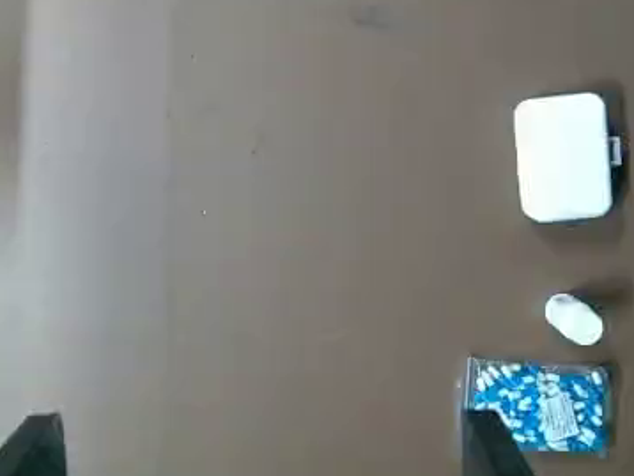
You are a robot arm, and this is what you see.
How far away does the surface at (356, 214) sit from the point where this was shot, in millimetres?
629 mm.
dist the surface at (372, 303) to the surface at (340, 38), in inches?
9.6 in.
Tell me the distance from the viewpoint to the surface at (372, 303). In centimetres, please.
64.4 cm.
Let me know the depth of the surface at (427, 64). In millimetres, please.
606 mm.
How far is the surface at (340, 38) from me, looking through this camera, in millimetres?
601 mm.
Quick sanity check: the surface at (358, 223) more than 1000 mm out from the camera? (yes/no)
No.
